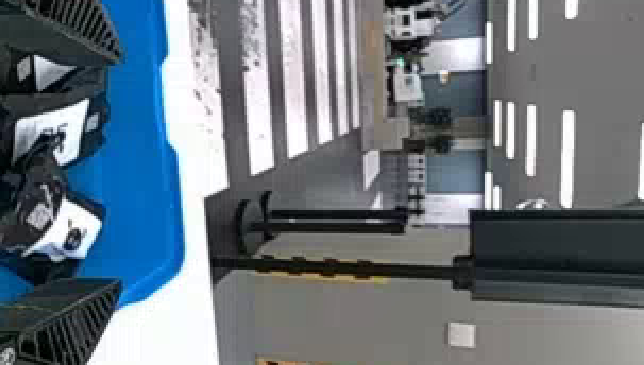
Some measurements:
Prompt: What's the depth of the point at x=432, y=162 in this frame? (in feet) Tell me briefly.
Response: The camera sees the point at x=432, y=162 at a depth of 38.5 ft.

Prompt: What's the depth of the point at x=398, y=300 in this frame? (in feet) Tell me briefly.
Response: The camera sees the point at x=398, y=300 at a depth of 8.2 ft.

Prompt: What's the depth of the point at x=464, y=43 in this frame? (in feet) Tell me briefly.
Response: The camera sees the point at x=464, y=43 at a depth of 36.7 ft.

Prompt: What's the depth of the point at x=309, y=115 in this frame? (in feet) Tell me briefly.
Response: The camera sees the point at x=309, y=115 at a depth of 13.1 ft.

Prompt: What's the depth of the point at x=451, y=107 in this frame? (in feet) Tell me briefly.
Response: The camera sees the point at x=451, y=107 at a depth of 37.8 ft.

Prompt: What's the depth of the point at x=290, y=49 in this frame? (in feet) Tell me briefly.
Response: The camera sees the point at x=290, y=49 at a depth of 11.3 ft.

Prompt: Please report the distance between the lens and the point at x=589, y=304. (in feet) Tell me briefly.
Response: Seen from the camera, the point at x=589, y=304 lies at a depth of 5.6 ft.

